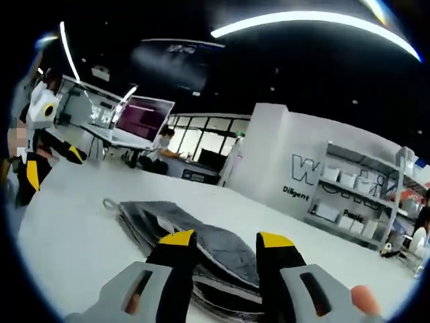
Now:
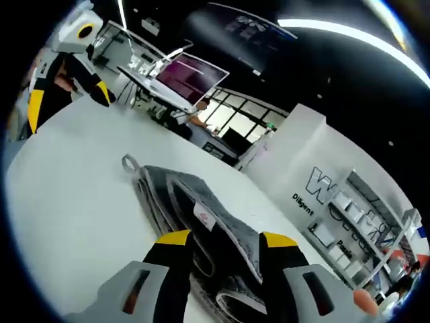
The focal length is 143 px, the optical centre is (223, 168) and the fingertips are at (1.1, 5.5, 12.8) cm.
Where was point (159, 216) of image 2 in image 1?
[139, 237]
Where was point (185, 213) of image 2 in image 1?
[158, 231]
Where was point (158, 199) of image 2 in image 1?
[136, 225]
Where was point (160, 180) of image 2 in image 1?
[133, 210]
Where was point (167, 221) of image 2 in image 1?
[146, 239]
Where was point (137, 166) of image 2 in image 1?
[115, 204]
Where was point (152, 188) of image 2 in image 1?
[129, 218]
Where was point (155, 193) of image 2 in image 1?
[133, 221]
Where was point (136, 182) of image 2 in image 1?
[118, 216]
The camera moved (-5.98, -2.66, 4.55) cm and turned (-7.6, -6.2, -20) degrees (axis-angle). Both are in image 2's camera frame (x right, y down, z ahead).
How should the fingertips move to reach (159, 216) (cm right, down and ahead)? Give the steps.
In image 1: (139, 237)
Lens distortion: too large to triangulate
Estimated depth: about 15.9 cm
Right of the camera: about -8.0 cm
Down from the camera: about 6.0 cm
Offset = (right, down, depth) - fingertips = (-8.0, 6.0, 15.9) - (1.1, 5.5, 12.8) = (-9.1, 0.5, 3.1) cm
If I closed now, would that point be between the fingertips? no
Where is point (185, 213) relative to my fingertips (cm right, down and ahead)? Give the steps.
In image 1: (158, 231)
Lens distortion: too large to triangulate
Estimated depth: about 16.9 cm
Right of the camera: about -4.7 cm
Down from the camera: about 5.7 cm
Offset = (right, down, depth) - fingertips = (-4.7, 5.7, 16.9) - (1.1, 5.5, 12.8) = (-5.8, 0.2, 4.1) cm
If I closed now, would that point be between the fingertips? no
